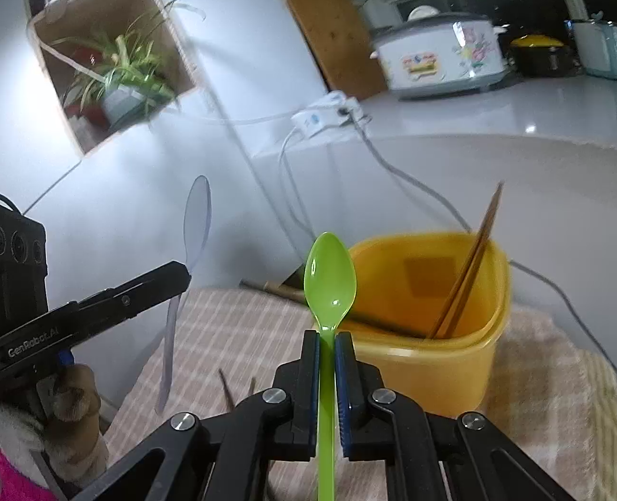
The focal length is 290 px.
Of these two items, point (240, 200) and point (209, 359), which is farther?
point (240, 200)

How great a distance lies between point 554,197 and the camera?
221 mm

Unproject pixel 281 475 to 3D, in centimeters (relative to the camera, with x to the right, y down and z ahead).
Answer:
(-3.2, 23.4, 24.1)

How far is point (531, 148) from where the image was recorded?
0.707 feet

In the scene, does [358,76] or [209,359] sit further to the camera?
[358,76]

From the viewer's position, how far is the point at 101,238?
1.484 ft

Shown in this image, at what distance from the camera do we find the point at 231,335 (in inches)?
18.03

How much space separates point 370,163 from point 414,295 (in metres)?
0.209

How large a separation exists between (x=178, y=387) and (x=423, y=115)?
567 mm

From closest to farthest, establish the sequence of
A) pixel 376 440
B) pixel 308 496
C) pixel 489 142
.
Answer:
pixel 376 440, pixel 308 496, pixel 489 142

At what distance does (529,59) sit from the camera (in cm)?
40.8

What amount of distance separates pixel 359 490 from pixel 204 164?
59.5cm

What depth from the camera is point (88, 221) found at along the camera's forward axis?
17.02 inches

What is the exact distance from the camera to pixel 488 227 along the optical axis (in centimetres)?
18.7

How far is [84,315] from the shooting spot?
0.108 metres

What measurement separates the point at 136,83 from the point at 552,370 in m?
0.606

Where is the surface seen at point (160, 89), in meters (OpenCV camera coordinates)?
(-0.201, -0.217, 0.317)

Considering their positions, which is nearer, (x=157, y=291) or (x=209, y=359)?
(x=157, y=291)

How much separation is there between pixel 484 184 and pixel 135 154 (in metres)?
0.570

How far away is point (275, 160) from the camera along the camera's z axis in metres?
0.558

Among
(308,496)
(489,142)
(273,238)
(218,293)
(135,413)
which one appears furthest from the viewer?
(273,238)

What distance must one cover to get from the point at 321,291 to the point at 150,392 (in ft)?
1.549

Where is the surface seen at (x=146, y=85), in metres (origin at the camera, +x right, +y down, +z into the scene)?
(-0.227, -0.231, 0.318)
